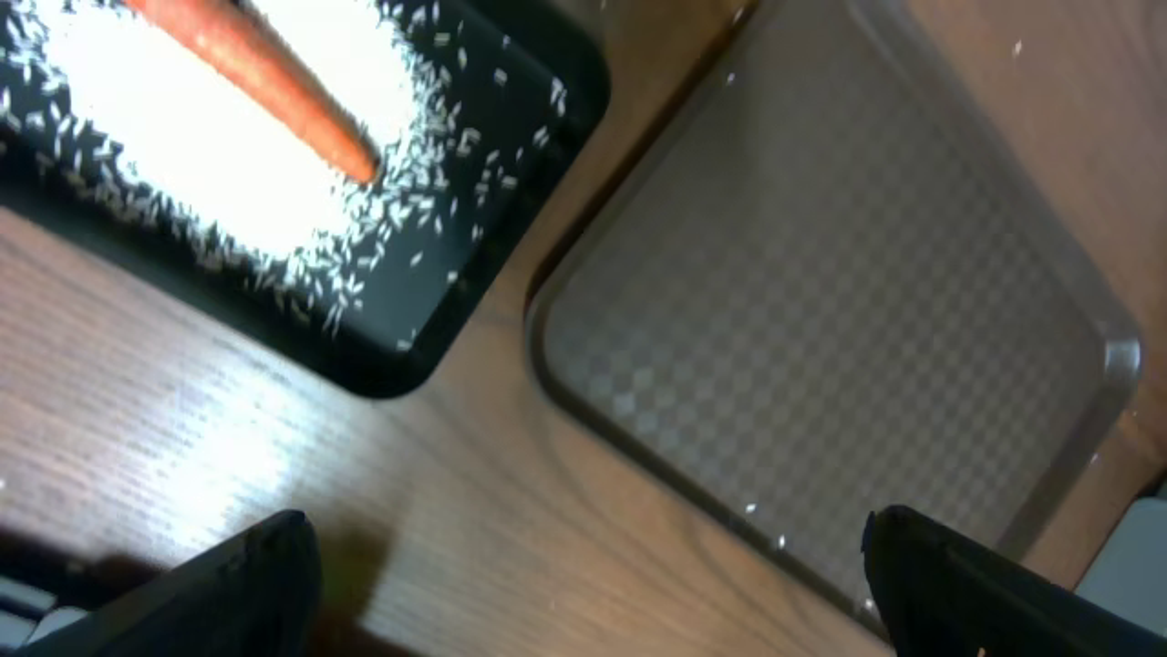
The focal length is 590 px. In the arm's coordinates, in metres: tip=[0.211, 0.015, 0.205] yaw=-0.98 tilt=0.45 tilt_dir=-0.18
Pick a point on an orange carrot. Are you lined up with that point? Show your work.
Orange carrot: pixel (256, 83)
Going straight down, the gripper lands at: (452, 345)
Offset right in the picture ≈ -0.076 m
Offset up in the picture ≈ 0.113 m
Picture right, in the arm's axes = (cos(yaw), sin(yaw)) = (cos(-0.98), sin(-0.98)) = (0.557, -0.830)
Picture up, in the arm's axes = (-sin(yaw), cos(yaw)) = (0.830, 0.557)
Move = offset right × picture right + offset up × picture up = -0.076 × (0.557, -0.830) + 0.113 × (0.830, 0.557) = (0.051, 0.126) m
Target = tip + move = (0.211, 0.015) + (0.051, 0.126) = (0.262, 0.141) m
Length of the move = √(0.051² + 0.126²) = 0.136 m
Lined up (within 0.02 m)? 0.136 ≥ 0.02, so no
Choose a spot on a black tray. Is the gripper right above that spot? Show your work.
Black tray: pixel (520, 110)
Going straight down, the gripper lands at: (452, 345)
Offset right in the picture ≈ 0.037 m
Offset up in the picture ≈ 0.114 m
Picture right, in the arm's axes = (cos(yaw), sin(yaw)) = (cos(-0.98), sin(-0.98)) = (0.557, -0.830)
Picture up, in the arm's axes = (-sin(yaw), cos(yaw)) = (0.830, 0.557)
Move = offset right × picture right + offset up × picture up = 0.037 × (0.557, -0.830) + 0.114 × (0.830, 0.557) = (0.115, 0.033) m
Target = tip + move = (0.211, 0.015) + (0.115, 0.033) = (0.326, 0.048) m
Length of the move = √(0.115² + 0.033²) = 0.120 m
Lined up (within 0.02 m)? 0.120 ≥ 0.02, so no
